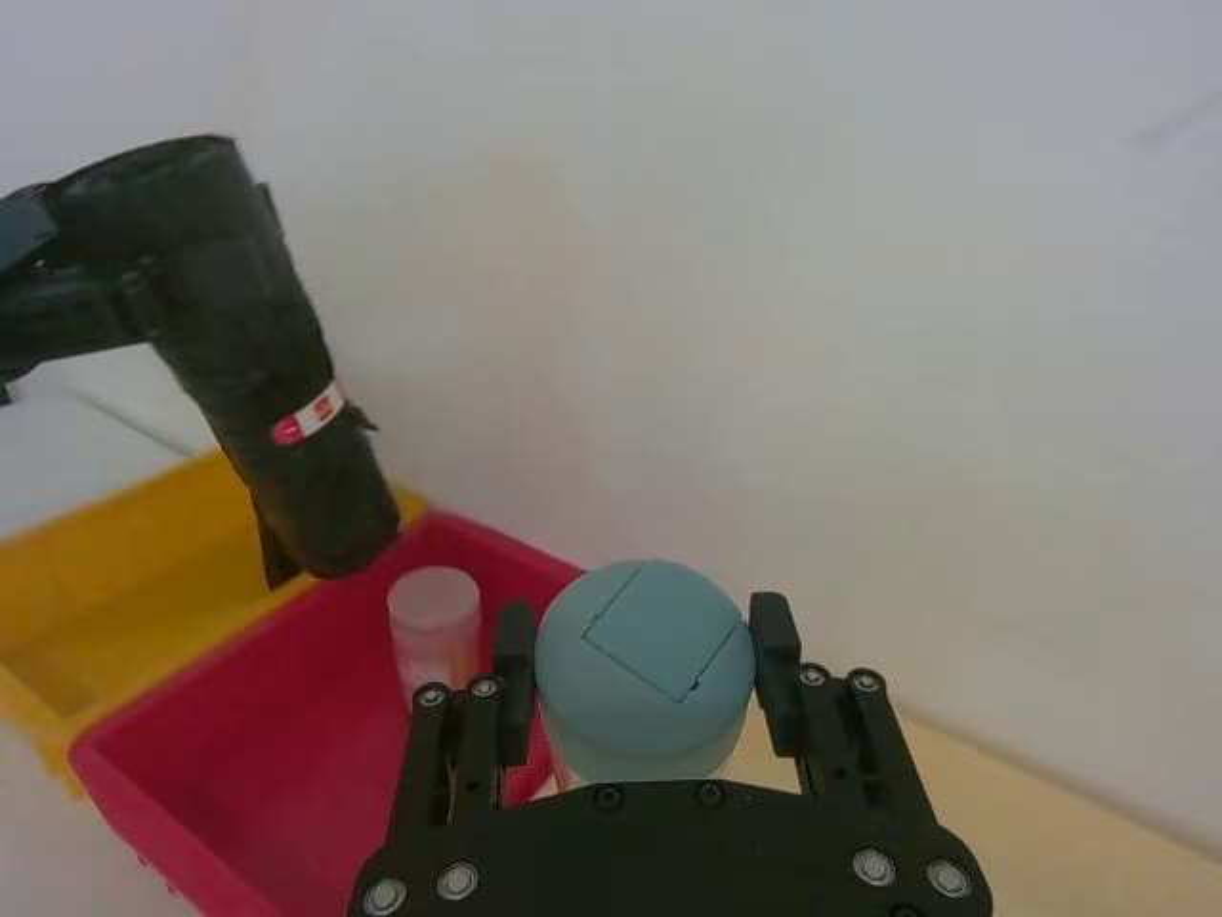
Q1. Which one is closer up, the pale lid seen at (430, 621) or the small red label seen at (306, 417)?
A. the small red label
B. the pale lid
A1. A.

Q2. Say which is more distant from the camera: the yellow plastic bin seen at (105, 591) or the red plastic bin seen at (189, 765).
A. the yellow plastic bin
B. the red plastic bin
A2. A.

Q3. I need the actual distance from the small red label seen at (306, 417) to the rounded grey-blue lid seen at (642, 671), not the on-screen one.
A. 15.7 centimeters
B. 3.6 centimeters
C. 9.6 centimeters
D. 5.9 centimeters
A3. A.

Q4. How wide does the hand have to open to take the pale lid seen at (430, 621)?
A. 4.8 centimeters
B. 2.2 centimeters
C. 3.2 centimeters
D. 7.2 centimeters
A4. A.

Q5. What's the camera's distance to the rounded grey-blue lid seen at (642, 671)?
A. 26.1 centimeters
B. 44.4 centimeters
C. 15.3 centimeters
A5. C.

